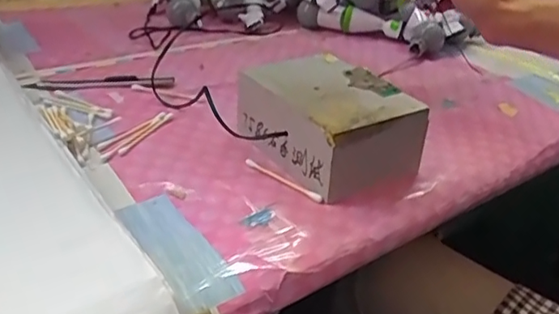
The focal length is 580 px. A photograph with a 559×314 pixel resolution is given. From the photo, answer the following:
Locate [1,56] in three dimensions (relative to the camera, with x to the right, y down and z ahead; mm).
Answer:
(-264, -96, 553)

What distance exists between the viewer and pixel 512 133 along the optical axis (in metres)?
0.52

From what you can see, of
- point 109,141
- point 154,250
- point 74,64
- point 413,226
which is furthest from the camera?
point 74,64

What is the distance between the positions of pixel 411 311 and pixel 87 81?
1.181 feet

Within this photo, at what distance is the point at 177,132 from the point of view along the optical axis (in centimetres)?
47.5

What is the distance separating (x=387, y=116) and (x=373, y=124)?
18mm

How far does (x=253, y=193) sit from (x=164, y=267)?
0.10m

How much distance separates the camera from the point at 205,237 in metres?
0.37

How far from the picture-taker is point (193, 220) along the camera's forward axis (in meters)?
0.39

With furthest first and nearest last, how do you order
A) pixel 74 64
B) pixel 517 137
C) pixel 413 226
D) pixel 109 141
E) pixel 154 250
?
1. pixel 74 64
2. pixel 517 137
3. pixel 109 141
4. pixel 413 226
5. pixel 154 250

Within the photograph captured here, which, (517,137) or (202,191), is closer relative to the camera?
(202,191)

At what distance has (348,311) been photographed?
505 mm

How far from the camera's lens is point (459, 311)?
0.48 m

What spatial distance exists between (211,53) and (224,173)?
0.25 m

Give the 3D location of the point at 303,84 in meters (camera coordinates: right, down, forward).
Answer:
(0.018, -0.056, 0.448)

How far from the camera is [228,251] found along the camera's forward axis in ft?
1.18

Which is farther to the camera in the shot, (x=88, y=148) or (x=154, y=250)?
(x=88, y=148)

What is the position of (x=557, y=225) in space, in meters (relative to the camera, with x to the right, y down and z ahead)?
(0.753, 0.185, 1.578)

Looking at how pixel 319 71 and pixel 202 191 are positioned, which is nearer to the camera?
pixel 202 191

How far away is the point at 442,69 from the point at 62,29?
445 millimetres

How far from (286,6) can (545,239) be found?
1.16 meters

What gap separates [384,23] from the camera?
2.386 feet

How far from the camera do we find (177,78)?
56.4cm
